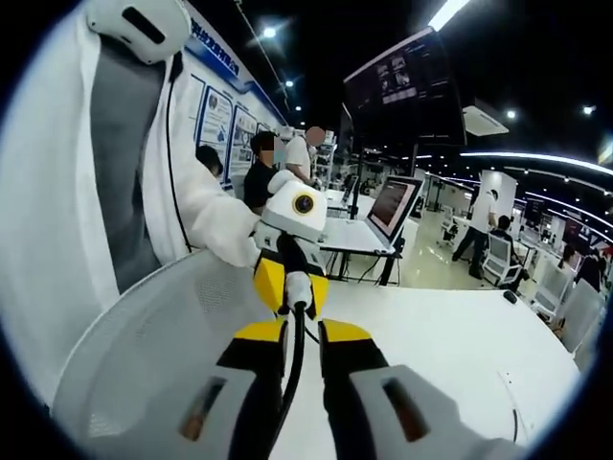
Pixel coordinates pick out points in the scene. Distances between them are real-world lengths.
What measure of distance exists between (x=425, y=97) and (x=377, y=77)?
0.249m

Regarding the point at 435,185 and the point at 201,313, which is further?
the point at 435,185

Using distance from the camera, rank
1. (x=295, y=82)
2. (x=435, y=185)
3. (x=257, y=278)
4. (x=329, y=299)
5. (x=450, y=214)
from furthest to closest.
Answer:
1. (x=435, y=185)
2. (x=450, y=214)
3. (x=295, y=82)
4. (x=329, y=299)
5. (x=257, y=278)

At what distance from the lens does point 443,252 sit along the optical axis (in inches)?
137.68

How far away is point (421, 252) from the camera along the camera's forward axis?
11.001 ft

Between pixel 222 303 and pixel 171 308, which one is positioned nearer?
pixel 171 308

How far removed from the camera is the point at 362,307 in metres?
0.545

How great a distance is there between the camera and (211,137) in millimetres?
1918

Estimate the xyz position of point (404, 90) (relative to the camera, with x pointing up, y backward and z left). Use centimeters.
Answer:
(44.9, -47.2, -31.3)

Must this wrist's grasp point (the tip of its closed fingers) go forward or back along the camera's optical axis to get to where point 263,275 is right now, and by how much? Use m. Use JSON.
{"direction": "forward", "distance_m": 0.037}

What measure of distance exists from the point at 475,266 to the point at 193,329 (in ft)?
12.444

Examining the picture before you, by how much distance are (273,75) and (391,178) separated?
318.9 centimetres

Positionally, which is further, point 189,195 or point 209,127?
point 209,127

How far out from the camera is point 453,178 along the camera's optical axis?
4.593m

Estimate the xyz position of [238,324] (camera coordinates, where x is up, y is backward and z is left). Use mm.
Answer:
(-156, -300, 114)

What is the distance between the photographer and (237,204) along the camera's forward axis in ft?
1.020

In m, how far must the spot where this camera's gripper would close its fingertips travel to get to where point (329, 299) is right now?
0.466

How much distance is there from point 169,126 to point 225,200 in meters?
0.160

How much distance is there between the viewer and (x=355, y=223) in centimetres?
85.5

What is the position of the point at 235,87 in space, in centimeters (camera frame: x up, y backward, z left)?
(190.6, -205.9, 95.0)

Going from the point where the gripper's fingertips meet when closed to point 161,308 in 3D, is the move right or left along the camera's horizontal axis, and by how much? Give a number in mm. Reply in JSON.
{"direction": "left", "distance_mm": 172}

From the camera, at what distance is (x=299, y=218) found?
0.764ft

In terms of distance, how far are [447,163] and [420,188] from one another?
564.6 centimetres

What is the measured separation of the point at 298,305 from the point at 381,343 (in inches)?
15.35

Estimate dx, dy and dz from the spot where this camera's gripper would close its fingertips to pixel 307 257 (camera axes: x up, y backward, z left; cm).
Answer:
(3.4, -9.0, 0.3)

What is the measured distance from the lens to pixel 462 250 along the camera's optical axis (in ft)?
9.549

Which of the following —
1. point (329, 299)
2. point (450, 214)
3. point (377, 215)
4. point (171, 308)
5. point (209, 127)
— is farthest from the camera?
point (450, 214)
